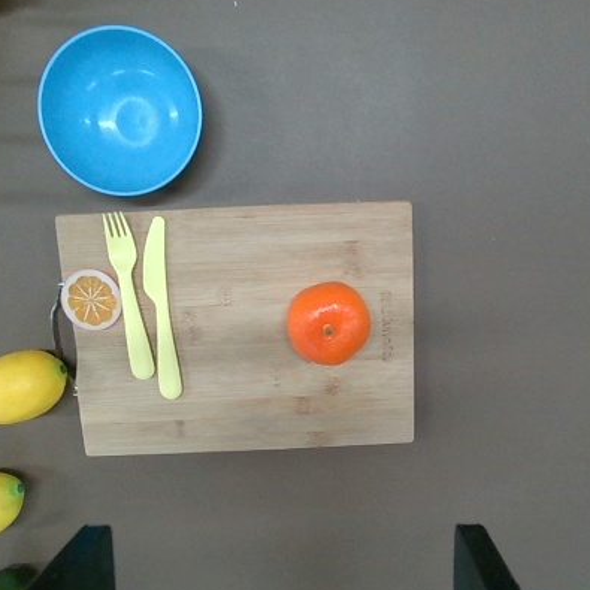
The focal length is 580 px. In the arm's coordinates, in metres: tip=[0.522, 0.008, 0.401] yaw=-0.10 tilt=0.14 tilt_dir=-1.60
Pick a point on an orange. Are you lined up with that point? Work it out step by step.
Orange: pixel (327, 315)
Spot straight below the gripper: (305, 298)
Error right in the image ≈ 0.018 m
Error up in the image ≈ -0.012 m
Image right, in the arm's axes = (cos(yaw), sin(yaw)) = (cos(-0.10), sin(-0.10)) = (0.995, -0.100)
Image up, in the arm's axes = (-sin(yaw), cos(yaw)) = (0.100, 0.995)
Move = error right × image right + error up × image up = 0.018 × (0.995, -0.100) + (-0.012) × (0.100, 0.995) = (0.017, -0.014) m
Goal = tip + move = (0.522, 0.008) + (0.017, -0.014) = (0.539, -0.006) m
Length of the move = √(0.017² + (-0.014)²) = 0.022 m
Lined up (within 0.02 m)? 0.022 ≥ 0.02, so no
